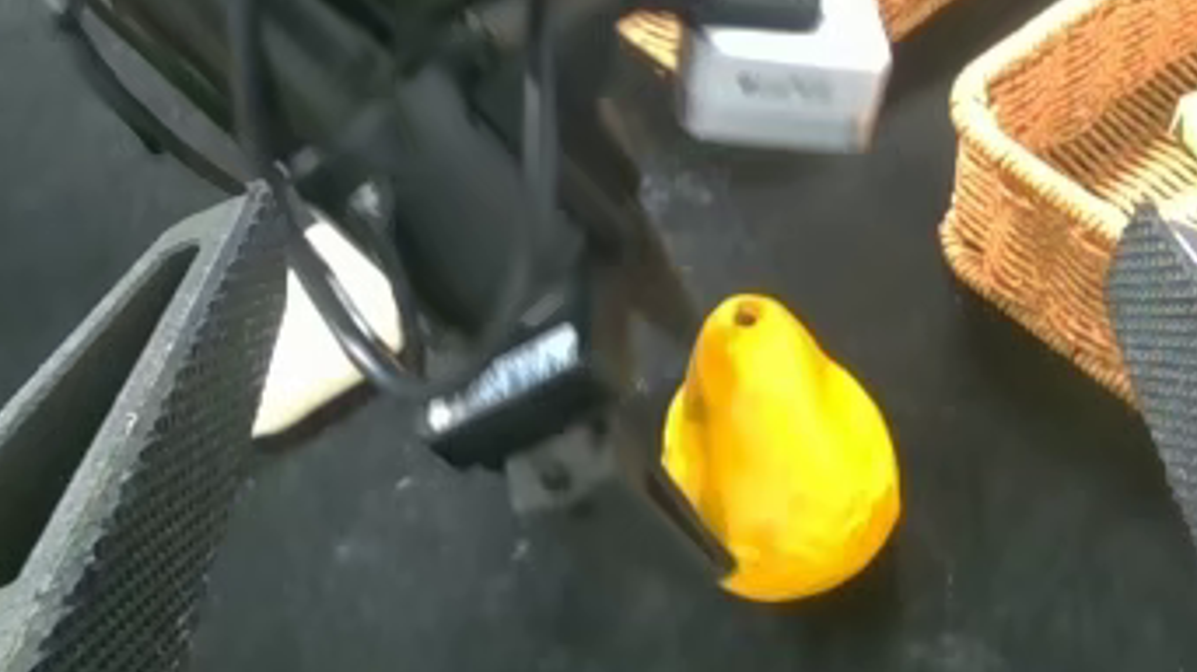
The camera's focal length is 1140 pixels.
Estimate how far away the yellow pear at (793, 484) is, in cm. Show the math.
Physical size ≈ 7.8 cm
Edge pixels: (697, 332), (852, 578)
Size in pixels = √((852 − 697)² + (578 − 332)²) = 291 px
Depth = focal length × physical size ÷ size in pixels = 1140 × 7.8 ÷ 291 = 30.6 cm
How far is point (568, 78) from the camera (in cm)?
23.3
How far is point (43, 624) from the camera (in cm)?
7.6
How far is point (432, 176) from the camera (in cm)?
24.1
